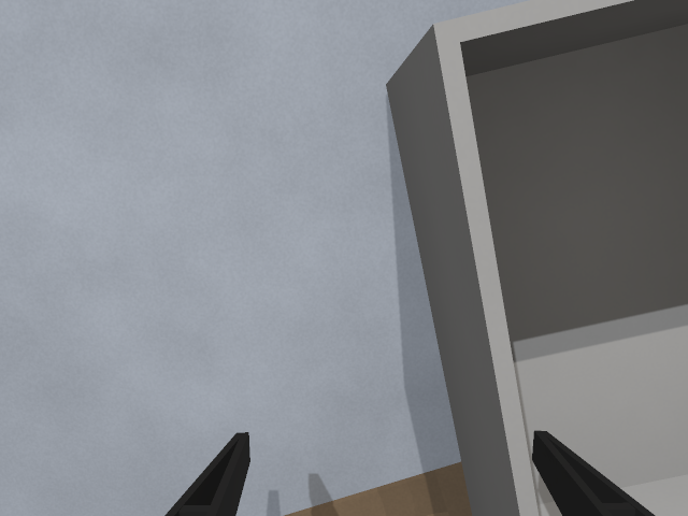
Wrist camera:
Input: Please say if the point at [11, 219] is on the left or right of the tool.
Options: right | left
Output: left
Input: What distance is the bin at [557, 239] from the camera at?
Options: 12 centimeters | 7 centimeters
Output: 12 centimeters
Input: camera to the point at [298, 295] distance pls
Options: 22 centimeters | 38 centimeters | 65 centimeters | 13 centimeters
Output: 13 centimeters
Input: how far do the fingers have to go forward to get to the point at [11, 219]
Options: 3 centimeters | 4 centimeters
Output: 3 centimeters
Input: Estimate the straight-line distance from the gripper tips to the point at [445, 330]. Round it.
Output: 3 centimeters
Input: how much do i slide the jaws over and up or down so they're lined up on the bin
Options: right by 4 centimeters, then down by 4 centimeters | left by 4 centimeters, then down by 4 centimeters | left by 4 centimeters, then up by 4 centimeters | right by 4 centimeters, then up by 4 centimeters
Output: right by 4 centimeters, then up by 4 centimeters
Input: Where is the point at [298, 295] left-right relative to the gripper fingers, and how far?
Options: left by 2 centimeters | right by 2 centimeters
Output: left by 2 centimeters
